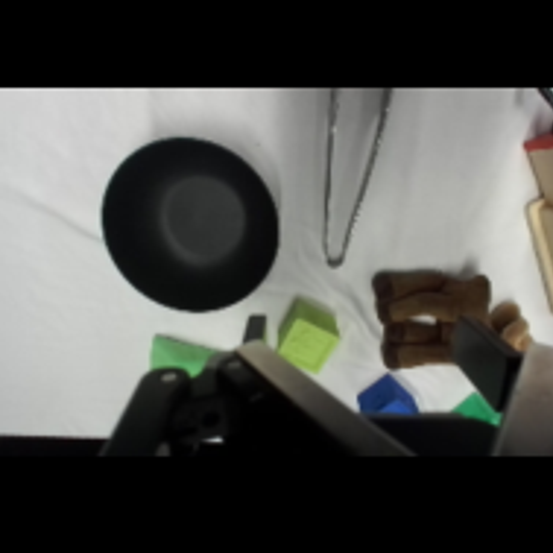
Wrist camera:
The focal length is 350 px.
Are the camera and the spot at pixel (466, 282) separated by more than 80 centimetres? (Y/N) N
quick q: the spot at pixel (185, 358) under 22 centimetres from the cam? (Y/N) N
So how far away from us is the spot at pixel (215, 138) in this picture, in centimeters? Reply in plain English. I'd say 38.5 centimetres.
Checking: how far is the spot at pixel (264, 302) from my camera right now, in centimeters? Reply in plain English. The spot at pixel (264, 302) sits about 44.5 centimetres away.
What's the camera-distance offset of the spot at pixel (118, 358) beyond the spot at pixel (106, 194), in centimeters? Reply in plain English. Around 13.5 centimetres, I think.
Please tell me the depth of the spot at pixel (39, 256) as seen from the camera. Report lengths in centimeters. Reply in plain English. Maybe 44.3 centimetres.
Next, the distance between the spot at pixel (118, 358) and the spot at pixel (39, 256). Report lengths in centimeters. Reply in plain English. Around 16.1 centimetres, point to point.
